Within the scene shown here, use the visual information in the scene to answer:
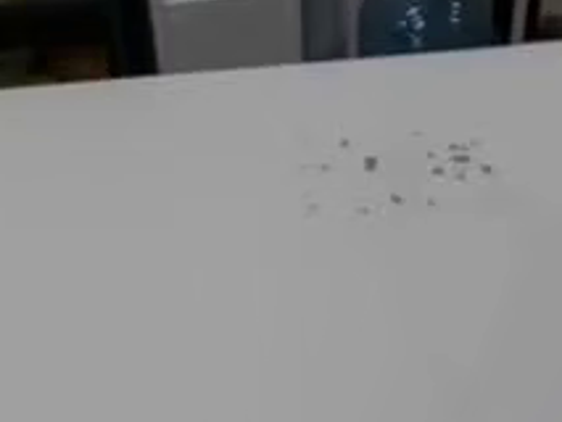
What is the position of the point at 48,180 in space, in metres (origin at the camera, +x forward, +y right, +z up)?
(0.558, -0.154, 0.020)

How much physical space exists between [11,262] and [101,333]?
90 mm

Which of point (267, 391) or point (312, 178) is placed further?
point (312, 178)

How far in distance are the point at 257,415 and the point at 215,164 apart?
217 mm

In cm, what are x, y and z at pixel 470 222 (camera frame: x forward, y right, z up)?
(49.7, 10.4, -0.7)

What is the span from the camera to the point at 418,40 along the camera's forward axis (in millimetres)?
1781

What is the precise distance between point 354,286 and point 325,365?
0.197 ft

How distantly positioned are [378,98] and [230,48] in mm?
1182

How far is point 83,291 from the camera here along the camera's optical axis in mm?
463

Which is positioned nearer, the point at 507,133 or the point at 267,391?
the point at 267,391

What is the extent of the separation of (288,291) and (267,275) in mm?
19

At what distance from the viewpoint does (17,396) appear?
0.401m

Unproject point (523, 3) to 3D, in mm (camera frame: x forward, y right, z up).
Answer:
(1792, 473, 407)

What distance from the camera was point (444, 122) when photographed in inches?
23.11

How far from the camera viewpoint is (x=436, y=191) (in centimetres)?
52.4

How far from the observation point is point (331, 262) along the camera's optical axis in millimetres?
475

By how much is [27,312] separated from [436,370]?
0.700 ft

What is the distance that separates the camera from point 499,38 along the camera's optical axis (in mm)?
1791

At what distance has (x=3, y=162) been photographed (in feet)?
1.914

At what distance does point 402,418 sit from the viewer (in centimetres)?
38.3
